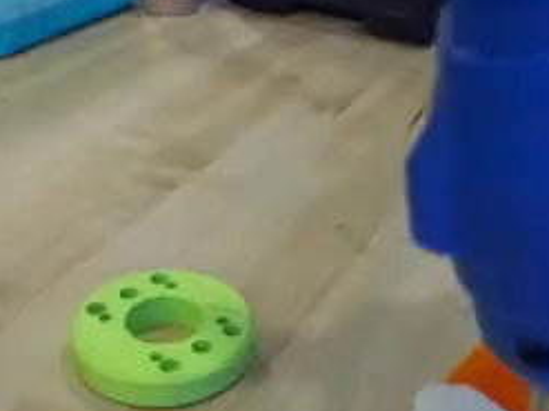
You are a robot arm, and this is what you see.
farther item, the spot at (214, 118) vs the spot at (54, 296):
spot at (214, 118)
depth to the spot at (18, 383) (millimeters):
395
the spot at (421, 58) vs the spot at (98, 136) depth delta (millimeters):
181
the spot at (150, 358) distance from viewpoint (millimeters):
385
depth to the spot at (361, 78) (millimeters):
755
